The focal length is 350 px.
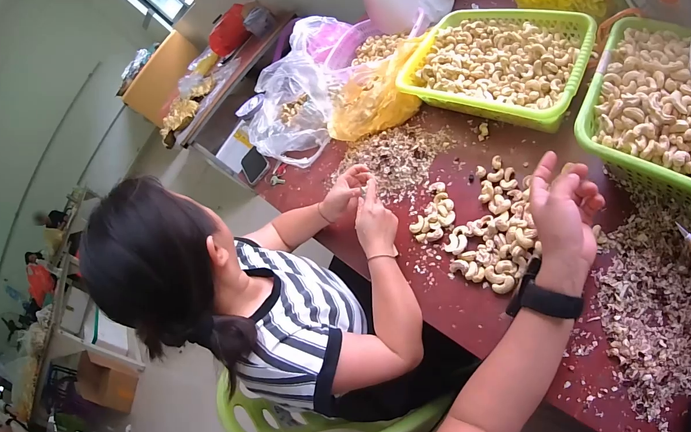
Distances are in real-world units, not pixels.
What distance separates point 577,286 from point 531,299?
0.154 feet

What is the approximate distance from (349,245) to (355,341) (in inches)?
8.05

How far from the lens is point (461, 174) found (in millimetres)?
526

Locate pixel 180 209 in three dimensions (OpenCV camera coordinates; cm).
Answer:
(-19.2, -0.5, 37.9)

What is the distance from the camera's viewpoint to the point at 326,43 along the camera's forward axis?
910 millimetres

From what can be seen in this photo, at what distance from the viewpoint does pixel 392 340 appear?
1.456 feet

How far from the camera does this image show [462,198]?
19.73 inches

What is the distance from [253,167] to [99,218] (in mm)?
695

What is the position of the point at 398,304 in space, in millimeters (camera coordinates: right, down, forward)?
(68, 117, 452)

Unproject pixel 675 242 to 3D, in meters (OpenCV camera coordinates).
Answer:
(0.364, 0.037, 0.261)

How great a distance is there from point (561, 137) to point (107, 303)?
641 mm

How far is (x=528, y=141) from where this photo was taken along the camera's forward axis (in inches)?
18.82

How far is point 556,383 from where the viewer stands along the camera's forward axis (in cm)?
30.5

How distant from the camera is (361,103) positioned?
2.299ft

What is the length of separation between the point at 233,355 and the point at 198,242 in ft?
0.473

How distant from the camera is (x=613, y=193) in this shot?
1.174ft

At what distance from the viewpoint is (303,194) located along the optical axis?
0.765 m
